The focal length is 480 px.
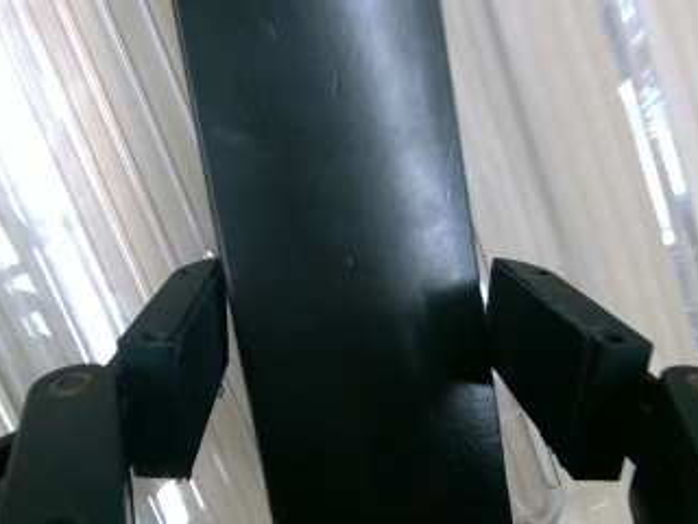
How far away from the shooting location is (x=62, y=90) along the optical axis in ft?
0.422

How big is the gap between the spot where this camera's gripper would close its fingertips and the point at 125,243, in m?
0.070

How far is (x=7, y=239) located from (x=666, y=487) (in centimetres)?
15.4

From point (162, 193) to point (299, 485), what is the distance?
0.295ft

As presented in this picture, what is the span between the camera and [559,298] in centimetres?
8.5

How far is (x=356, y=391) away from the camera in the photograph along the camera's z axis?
9.1 centimetres

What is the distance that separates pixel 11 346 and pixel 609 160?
20.2 cm

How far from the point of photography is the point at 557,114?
16.9cm

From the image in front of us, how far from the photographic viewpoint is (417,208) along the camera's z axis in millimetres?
92

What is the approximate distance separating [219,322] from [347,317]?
2.5 centimetres

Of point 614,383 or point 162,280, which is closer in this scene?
point 614,383

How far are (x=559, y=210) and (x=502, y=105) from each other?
0.135 ft

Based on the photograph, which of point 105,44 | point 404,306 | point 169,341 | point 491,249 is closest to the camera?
point 169,341

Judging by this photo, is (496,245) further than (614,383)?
Yes

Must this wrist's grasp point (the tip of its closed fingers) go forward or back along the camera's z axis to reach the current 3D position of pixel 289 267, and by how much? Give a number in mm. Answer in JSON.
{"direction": "back", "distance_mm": 23}

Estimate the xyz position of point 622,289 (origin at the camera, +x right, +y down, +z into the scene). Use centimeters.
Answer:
(9.7, 1.0, 17.5)

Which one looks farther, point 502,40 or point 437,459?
point 502,40

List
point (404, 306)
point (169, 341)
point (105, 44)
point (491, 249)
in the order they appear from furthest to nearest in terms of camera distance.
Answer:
point (491, 249)
point (105, 44)
point (404, 306)
point (169, 341)

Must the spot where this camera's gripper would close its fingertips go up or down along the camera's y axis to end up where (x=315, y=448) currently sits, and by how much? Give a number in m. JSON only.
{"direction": "down", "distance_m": 0.029}

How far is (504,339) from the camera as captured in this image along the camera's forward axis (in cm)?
9.6

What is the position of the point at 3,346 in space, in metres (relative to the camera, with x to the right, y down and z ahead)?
(-0.097, 0.024, 0.126)

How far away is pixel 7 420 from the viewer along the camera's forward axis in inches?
4.97

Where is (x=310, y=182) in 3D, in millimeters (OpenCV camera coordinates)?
(-7, -15, 89)

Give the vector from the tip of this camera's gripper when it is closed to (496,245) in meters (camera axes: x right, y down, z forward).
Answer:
(0.048, -0.012, 0.050)

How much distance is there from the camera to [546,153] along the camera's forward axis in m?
0.168

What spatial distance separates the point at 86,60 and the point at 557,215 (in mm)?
158

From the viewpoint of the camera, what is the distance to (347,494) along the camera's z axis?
0.092m
